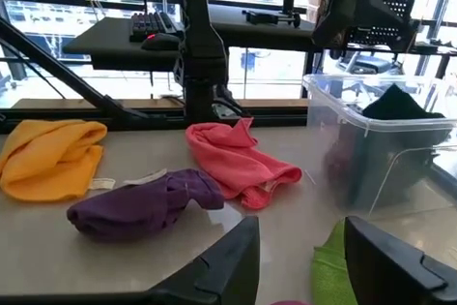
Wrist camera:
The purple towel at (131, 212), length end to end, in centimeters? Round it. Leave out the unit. 15
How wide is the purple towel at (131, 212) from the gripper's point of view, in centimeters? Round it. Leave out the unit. 5
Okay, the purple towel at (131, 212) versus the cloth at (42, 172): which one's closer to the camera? purple towel
